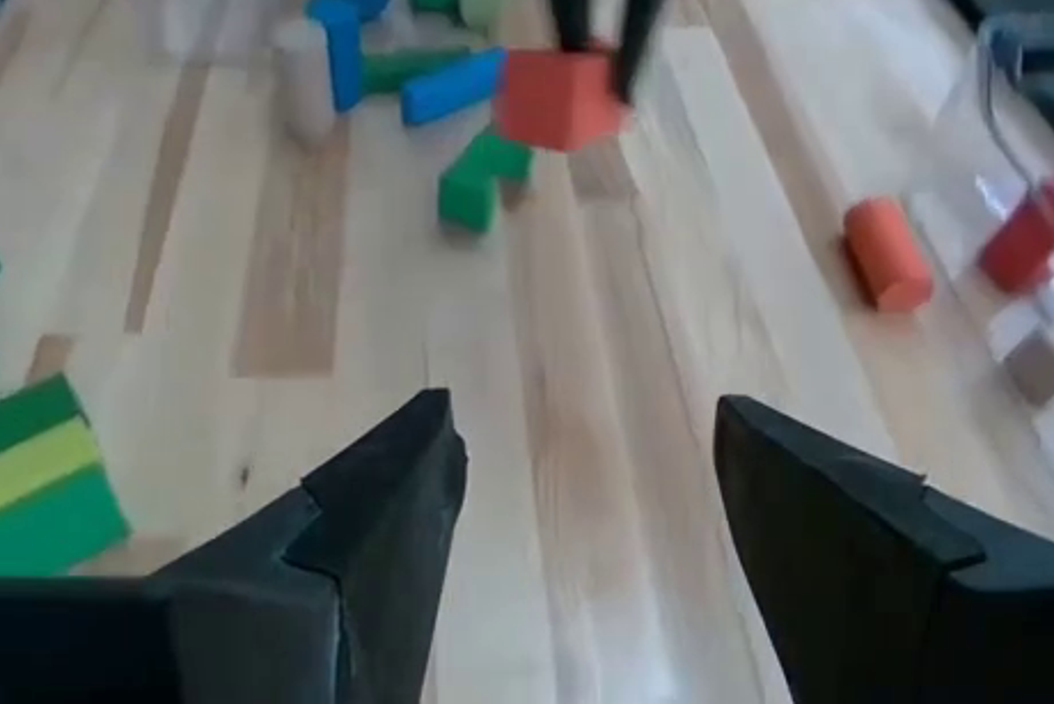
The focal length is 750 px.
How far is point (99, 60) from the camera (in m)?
0.46
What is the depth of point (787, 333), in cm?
38.7
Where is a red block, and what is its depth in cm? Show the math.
Location: (557, 106)
Endpoints: (496, 100), (617, 100)
Size in the image = 617 - 496 = 121 px
Real size ~ 4.0 cm
Depth = focal length * real size / size in the image = 750 * 4.0 / 121 = 24.8 cm
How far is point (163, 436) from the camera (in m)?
0.32
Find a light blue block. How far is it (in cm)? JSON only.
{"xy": [333, 8], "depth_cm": 42.0}
